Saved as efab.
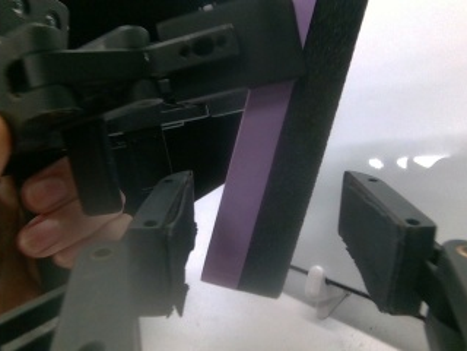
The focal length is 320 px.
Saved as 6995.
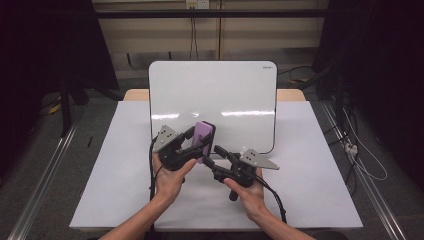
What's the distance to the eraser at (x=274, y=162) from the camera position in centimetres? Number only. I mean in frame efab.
8.0
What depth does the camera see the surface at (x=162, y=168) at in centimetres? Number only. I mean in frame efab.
16.4
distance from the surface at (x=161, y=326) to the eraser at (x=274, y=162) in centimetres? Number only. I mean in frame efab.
24.1
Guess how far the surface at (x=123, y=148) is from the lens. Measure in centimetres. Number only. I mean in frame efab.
15.9
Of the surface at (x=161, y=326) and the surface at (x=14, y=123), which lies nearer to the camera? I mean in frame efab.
surface at (x=14, y=123)
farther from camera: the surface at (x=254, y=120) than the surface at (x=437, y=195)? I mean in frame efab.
no
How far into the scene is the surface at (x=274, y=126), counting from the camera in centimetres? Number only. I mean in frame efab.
7.7
